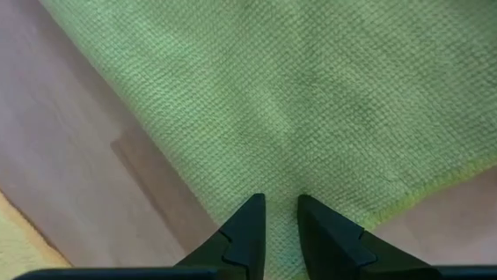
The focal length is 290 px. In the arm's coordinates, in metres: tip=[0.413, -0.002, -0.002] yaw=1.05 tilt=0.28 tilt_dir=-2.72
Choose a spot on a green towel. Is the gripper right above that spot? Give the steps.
Green towel: at (354, 101)
Going straight down, the gripper lands at: (289, 206)
Error right in the picture ≈ 0.022 m
Error up in the picture ≈ 0.039 m
Picture right, in the arm's axes = (cos(yaw), sin(yaw)) = (cos(1.05), sin(1.05)) = (0.498, 0.867)
Picture up, in the arm's axes = (-sin(yaw), cos(yaw)) = (-0.867, 0.498)
Move = error right * picture right + error up * picture up = 0.022 * (0.498, 0.867) + 0.039 * (-0.867, 0.498) = (-0.023, 0.038) m
New position = tip + move = (0.413, -0.002) + (-0.023, 0.038) = (0.390, 0.036) m
Distance to move = sqrt((-0.023)^2 + 0.038^2) = 0.044 m
Lined up (within 0.02 m)? 0.044 >= 0.02, so no
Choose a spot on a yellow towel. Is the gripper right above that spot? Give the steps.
Yellow towel: at (18, 252)
Going straight down, the gripper lands at: (289, 206)
Error right in the picture ≈ -0.138 m
Error up in the picture ≈ -0.037 m
Picture right, in the arm's axes = (cos(yaw), sin(yaw)) = (cos(1.05), sin(1.05)) = (0.498, 0.867)
Picture up, in the arm's axes = (-sin(yaw), cos(yaw)) = (-0.867, 0.498)
Move = error right * picture right + error up * picture up = -0.138 * (0.498, 0.867) + (-0.037) * (-0.867, 0.498) = (-0.037, -0.138) m
New position = tip + move = (0.413, -0.002) + (-0.037, -0.138) = (0.376, -0.140) m
Distance to move = sqrt((-0.037)^2 + (-0.138)^2) = 0.143 m
Lined up (within 0.02 m)? 0.143 >= 0.02, so no
